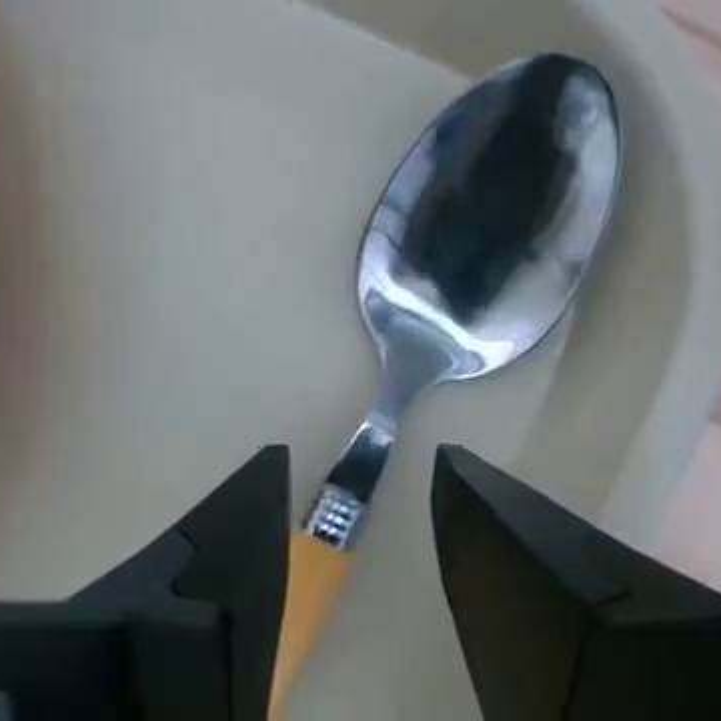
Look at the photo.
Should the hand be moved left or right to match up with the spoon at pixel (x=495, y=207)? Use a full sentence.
With respect to the fingers, the spoon at pixel (x=495, y=207) is located on the right.

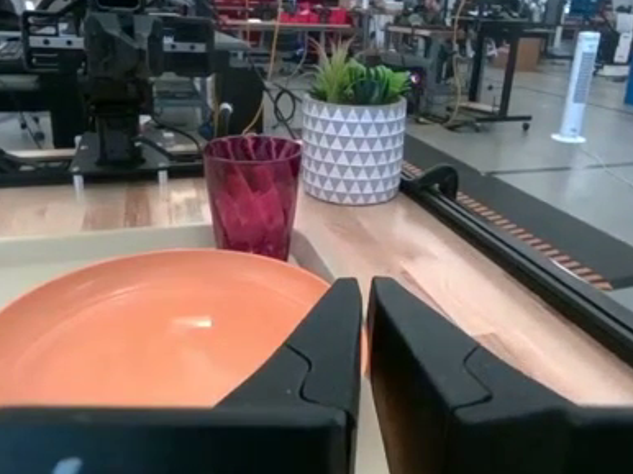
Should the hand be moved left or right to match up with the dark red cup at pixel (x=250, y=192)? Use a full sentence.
With respect to the fingers, the dark red cup at pixel (x=250, y=192) is located on the left.

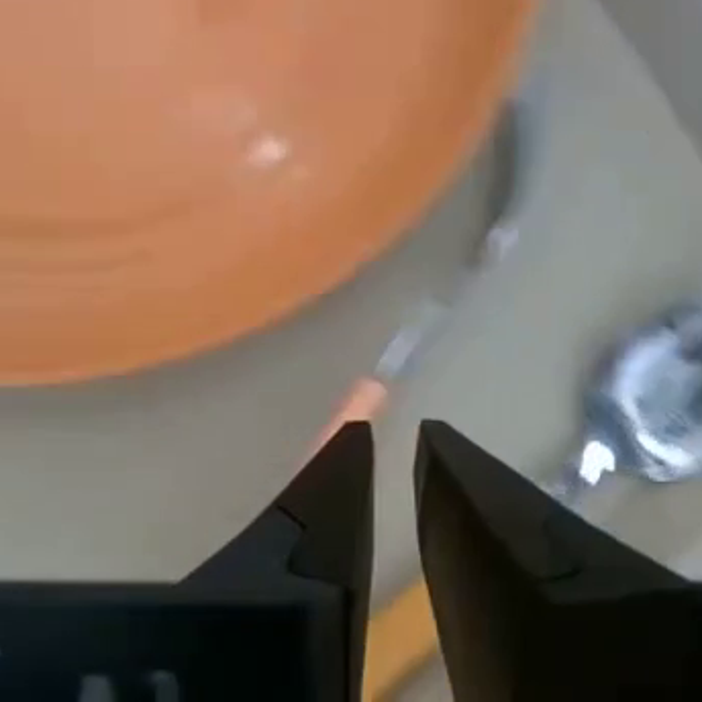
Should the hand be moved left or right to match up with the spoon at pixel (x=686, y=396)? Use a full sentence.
With respect to the fingers, the spoon at pixel (x=686, y=396) is located on the right.

